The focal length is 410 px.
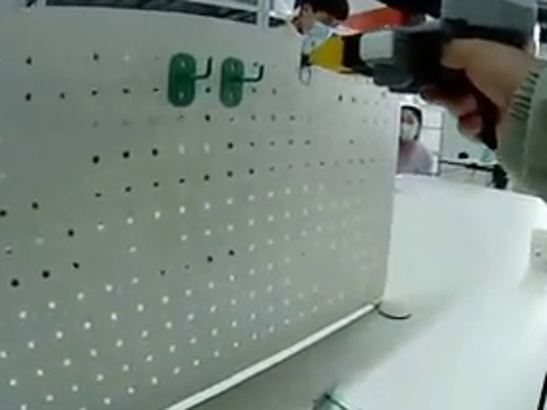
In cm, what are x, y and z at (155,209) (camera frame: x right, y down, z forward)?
(-9.8, 0.2, 33.1)

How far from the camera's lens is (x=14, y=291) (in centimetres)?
25.5

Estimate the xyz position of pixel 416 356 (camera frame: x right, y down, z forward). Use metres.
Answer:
(0.179, 0.189, 0.467)

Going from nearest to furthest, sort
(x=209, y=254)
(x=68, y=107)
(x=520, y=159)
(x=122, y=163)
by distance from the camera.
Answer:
(x=520, y=159)
(x=68, y=107)
(x=122, y=163)
(x=209, y=254)

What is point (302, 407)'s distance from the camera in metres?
0.382

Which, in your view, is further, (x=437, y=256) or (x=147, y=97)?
(x=437, y=256)

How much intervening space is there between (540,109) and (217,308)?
0.328 metres

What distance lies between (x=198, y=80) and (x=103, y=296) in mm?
194

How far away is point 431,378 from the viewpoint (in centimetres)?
41.9

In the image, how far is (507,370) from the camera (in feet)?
1.374

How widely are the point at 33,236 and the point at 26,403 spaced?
5.37 inches

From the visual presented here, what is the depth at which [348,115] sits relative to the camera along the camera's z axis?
1.579 feet

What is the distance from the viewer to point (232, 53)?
0.354m

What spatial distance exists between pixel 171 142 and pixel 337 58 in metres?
0.148

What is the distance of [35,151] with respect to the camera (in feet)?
0.837

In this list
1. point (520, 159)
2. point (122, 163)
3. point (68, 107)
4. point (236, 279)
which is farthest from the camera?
point (236, 279)

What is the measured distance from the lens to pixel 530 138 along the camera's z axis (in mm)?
197

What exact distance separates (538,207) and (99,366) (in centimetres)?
170.8

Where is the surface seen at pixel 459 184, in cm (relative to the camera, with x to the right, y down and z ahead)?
(91.8, -12.2, 190.3)

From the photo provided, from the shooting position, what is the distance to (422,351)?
0.478 metres

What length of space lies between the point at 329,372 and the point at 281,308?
3.70 inches

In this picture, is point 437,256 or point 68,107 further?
point 437,256

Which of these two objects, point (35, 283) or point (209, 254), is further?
point (209, 254)
